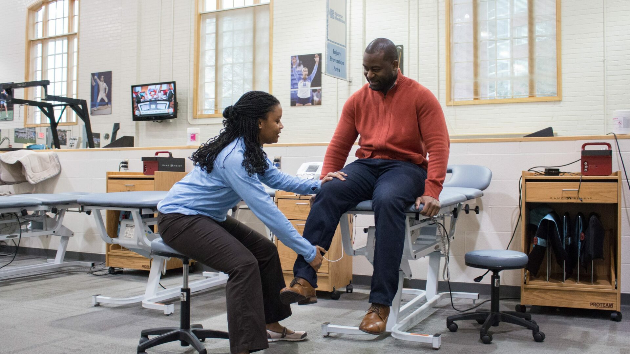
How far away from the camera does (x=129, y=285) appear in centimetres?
395

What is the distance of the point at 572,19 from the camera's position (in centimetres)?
589

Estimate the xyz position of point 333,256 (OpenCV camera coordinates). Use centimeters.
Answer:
(13, 58, 360)

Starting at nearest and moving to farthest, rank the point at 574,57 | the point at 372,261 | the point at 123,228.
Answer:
the point at 372,261
the point at 123,228
the point at 574,57

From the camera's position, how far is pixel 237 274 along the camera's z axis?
1956 mm

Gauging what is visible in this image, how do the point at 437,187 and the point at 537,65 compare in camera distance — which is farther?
the point at 537,65

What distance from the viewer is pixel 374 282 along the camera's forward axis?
2160 mm

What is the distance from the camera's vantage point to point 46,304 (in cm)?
335

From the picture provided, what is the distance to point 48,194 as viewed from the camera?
14.3 ft

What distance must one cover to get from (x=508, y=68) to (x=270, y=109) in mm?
4914

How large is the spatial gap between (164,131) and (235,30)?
6.58 ft

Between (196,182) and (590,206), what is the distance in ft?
8.76

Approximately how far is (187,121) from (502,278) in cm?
582

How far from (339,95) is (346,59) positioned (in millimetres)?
915

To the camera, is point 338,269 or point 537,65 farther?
point 537,65

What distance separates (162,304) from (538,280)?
7.79 ft

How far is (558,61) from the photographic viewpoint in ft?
19.5

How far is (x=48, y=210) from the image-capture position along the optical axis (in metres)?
4.36

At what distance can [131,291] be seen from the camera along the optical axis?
12.3 ft

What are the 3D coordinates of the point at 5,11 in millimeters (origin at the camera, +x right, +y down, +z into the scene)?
(-6114, -3269, 9844)

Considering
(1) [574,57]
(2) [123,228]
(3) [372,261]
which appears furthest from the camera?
(1) [574,57]

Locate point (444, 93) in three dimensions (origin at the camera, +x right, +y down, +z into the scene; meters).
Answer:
(1.64, -1.07, 6.34)

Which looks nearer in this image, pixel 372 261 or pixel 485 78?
pixel 372 261
